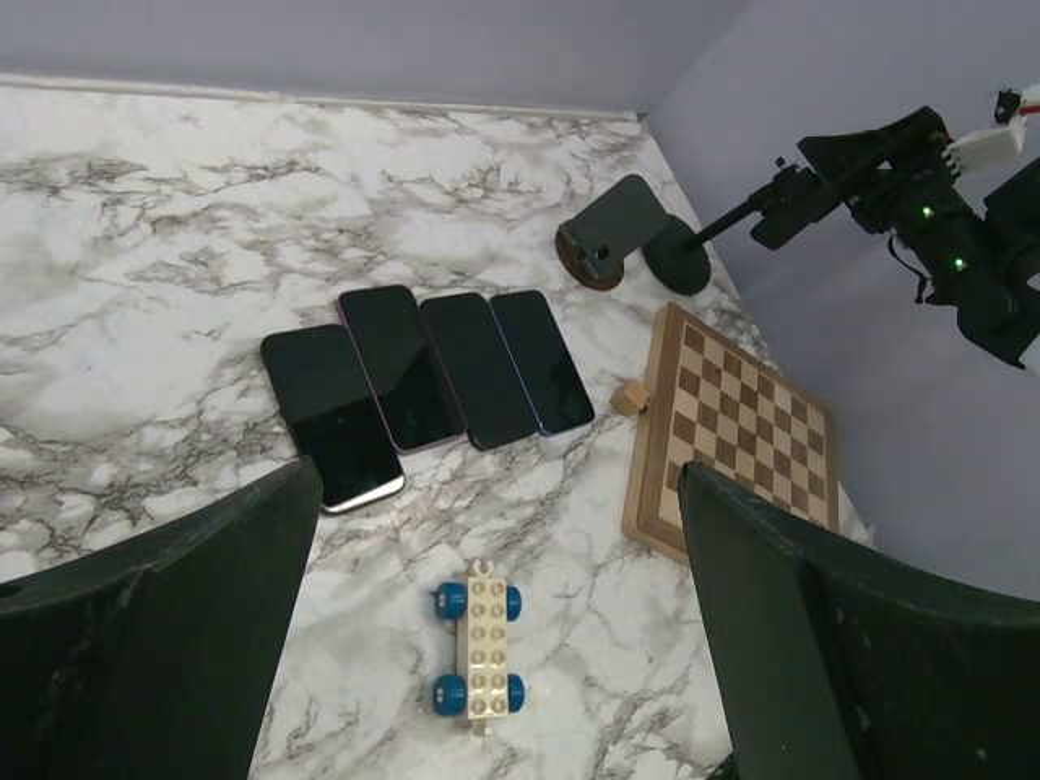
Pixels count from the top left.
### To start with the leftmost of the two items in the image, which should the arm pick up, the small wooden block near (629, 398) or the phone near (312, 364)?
the phone

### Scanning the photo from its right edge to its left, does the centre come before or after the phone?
before

